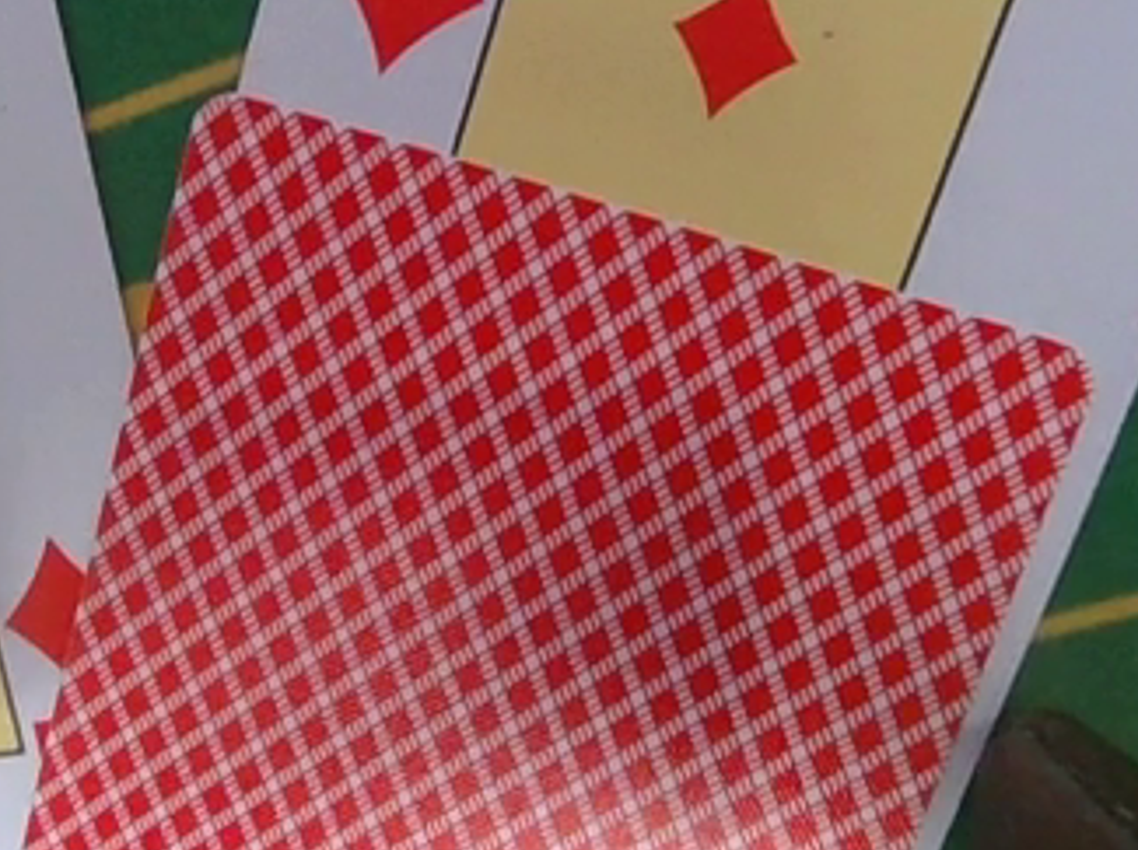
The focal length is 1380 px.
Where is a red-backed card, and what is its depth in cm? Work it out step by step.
Position in the image: (561, 543)
Endpoints: (86, 597), (908, 841)
Size in the image = sqrt((908 - 86)**2 + (841 - 597)**2) = 857 px
True size ~ 6.2 cm
Depth = focal length * true size / size in the image = 1380 * 6.2 / 857 = 10.0 cm
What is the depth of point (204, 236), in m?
0.097
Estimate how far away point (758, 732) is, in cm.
9.6
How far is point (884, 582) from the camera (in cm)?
9.3
